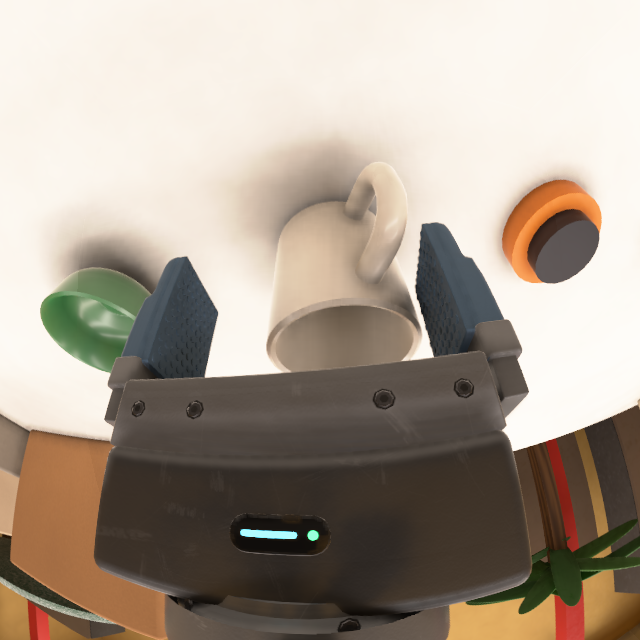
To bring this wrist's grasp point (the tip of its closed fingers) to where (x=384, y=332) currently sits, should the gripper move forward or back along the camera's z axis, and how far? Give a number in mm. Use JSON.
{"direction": "forward", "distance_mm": 36}

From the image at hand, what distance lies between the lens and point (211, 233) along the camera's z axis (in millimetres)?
171

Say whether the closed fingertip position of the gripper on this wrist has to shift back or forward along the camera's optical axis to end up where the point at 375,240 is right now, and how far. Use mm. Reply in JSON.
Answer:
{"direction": "back", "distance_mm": 27}

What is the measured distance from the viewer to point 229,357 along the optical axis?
280mm

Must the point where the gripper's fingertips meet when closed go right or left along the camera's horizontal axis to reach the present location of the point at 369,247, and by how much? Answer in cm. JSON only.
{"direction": "right", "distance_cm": 2.3}

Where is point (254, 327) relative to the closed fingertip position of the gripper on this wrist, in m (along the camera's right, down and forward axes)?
(-0.047, 0.027, 0.115)

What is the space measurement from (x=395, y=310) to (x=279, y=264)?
6.3 centimetres

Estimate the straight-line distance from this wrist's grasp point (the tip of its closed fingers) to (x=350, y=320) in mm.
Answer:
63

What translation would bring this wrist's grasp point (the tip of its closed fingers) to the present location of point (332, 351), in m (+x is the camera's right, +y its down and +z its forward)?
(0.013, 0.038, 0.043)

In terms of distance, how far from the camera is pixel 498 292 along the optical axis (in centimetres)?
22.3

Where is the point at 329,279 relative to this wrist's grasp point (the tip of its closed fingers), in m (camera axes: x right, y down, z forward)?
(0.009, 0.005, -0.013)

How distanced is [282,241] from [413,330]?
81mm

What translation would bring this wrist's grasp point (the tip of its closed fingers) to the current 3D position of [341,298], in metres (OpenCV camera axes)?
(0.013, 0.013, -0.020)

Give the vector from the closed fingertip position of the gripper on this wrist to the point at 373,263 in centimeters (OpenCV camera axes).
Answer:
(2.5, 0.0, -2.2)

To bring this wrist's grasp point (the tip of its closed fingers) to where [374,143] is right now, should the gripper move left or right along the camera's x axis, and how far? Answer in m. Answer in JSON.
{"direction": "right", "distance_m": 0.032}

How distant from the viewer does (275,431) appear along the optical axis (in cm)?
6.1

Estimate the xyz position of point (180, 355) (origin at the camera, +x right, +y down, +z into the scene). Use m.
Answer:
(-0.052, 0.013, 0.107)

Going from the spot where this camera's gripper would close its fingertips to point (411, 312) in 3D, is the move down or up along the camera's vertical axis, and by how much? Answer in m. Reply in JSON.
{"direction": "down", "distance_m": 0.018}

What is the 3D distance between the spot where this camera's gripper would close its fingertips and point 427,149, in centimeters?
8.9

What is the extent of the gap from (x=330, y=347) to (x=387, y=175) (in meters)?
0.101
